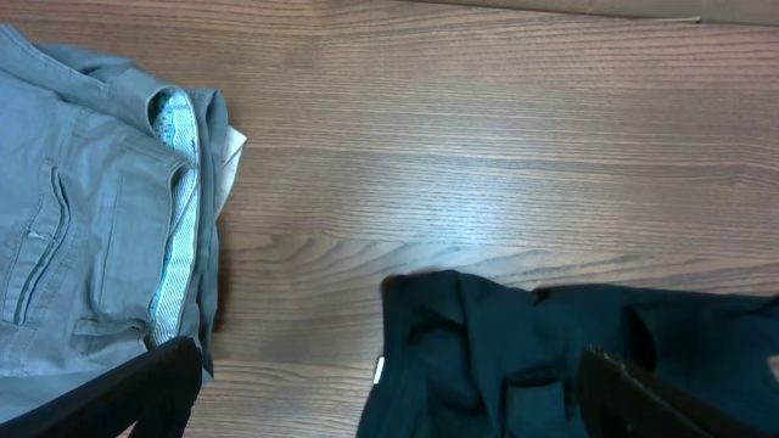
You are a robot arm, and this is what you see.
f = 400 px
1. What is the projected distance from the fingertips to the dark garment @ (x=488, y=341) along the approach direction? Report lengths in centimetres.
18.9 centimetres ahead.
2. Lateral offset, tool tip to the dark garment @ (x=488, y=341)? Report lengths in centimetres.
Approximately 8.5 centimetres right.
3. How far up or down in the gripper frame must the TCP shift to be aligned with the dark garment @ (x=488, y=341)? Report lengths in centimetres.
It's 17.1 centimetres down.
